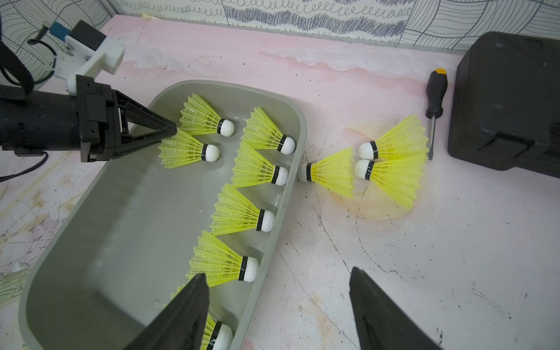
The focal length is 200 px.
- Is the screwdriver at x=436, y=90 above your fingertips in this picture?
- Yes.
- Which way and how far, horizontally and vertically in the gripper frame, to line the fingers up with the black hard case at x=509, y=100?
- Right: 279 mm and up: 54 mm.
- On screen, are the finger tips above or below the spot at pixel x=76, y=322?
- Above.
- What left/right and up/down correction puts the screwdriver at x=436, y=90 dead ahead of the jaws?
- Right: 249 mm and up: 56 mm.
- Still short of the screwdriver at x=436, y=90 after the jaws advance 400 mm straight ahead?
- No.
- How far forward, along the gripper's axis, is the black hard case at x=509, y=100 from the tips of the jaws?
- 187 mm.
